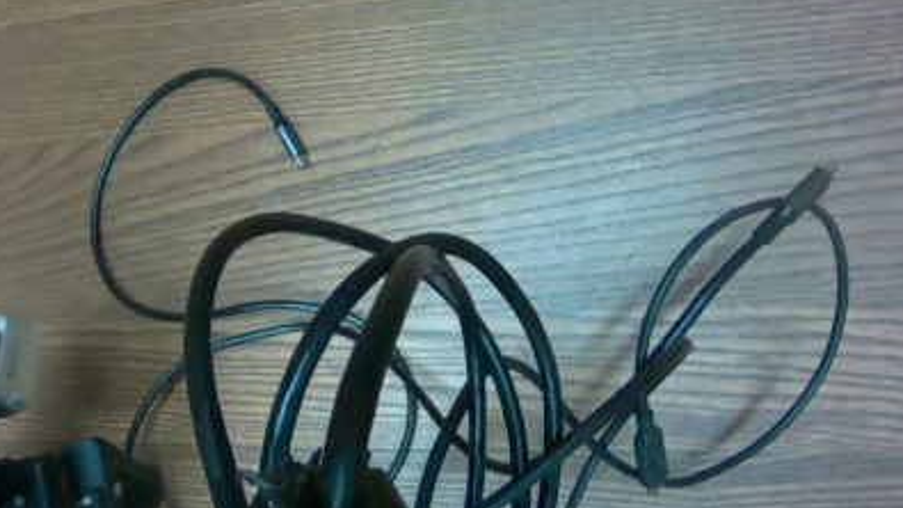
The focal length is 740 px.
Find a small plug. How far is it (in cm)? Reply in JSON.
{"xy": [803, 197], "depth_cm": 38.1}
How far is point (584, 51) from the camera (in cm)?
41.9
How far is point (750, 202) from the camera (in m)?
0.387
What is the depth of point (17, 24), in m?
0.517
